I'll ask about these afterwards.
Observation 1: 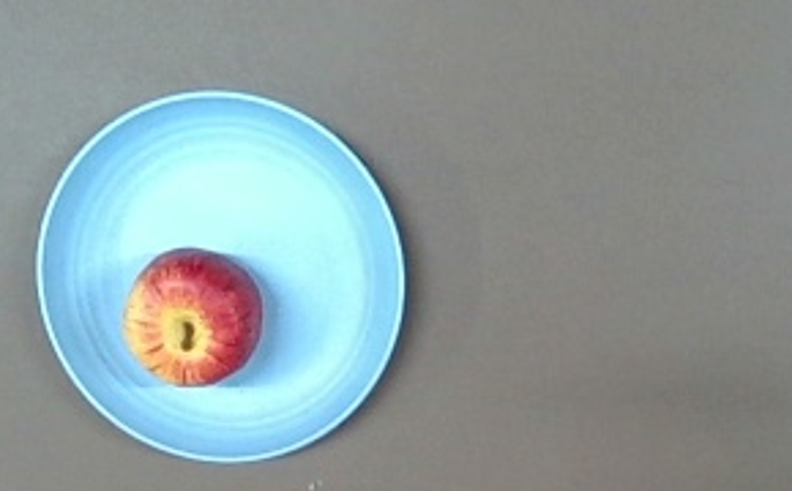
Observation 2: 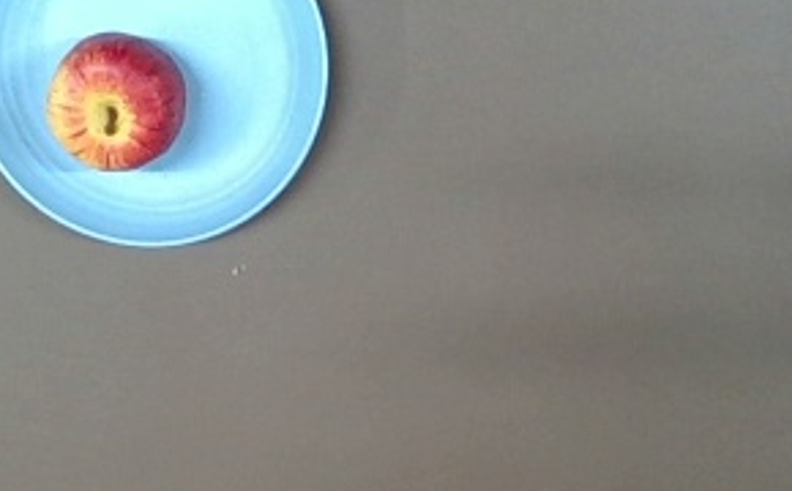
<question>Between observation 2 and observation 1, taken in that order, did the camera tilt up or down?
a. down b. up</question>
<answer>b. up</answer>
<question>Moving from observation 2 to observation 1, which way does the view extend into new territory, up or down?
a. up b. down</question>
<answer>a. up</answer>
